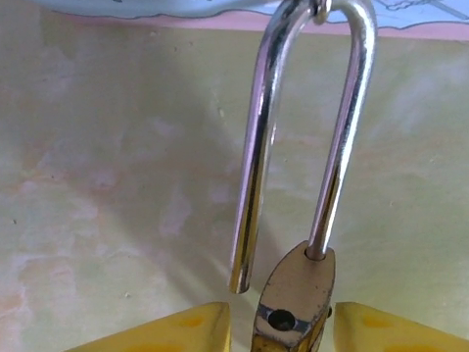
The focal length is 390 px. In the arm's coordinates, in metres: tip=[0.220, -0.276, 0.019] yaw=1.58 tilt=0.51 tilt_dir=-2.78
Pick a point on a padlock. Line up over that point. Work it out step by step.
Padlock: at (293, 330)
Spot straight below the gripper: (281, 297)
Error right in the picture ~ 0.008 m
Error up in the picture ~ 0.004 m
Picture right, in the arm's axes = (cos(yaw), sin(yaw)) = (cos(1.58), sin(1.58)) = (-0.009, 1.000)
Picture up, in the arm's axes = (-sin(yaw), cos(yaw)) = (-1.000, -0.009)
Move = error right * picture right + error up * picture up = 0.008 * (-0.009, 1.000) + 0.004 * (-1.000, -0.009) = (-0.004, 0.008) m
New position = tip + move = (0.220, -0.276) + (-0.004, 0.008) = (0.216, -0.268) m
Length of the move = sqrt((-0.004)**2 + 0.008**2) = 0.009 m
Lined up before moving (within 0.02 m)? 0.009 < 0.02, so yes
